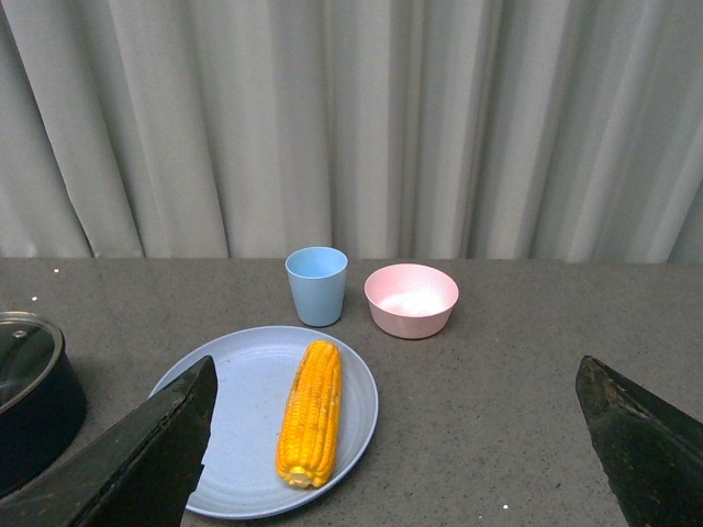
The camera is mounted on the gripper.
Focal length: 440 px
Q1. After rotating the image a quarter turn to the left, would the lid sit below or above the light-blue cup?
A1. below

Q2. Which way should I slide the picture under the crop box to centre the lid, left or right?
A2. right

